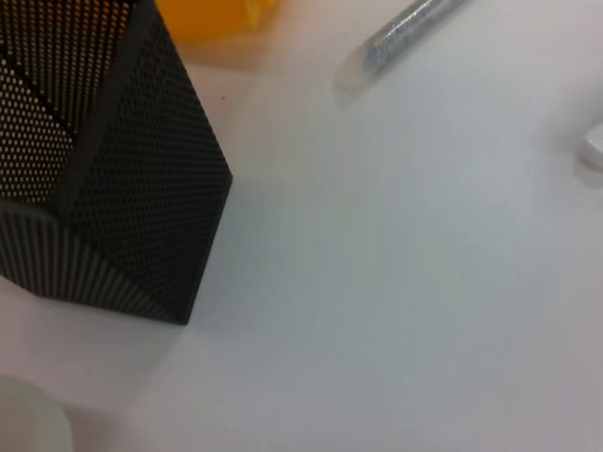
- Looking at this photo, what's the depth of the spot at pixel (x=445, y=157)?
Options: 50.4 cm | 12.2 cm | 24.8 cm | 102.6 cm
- 24.8 cm
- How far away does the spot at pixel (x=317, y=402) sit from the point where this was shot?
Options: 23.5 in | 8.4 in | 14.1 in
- 8.4 in
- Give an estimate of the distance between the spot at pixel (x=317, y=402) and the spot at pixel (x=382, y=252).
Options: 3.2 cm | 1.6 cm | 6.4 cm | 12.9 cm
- 6.4 cm
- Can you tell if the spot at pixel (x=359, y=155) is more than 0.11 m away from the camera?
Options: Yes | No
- Yes
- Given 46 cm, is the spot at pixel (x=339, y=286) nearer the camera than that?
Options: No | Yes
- Yes
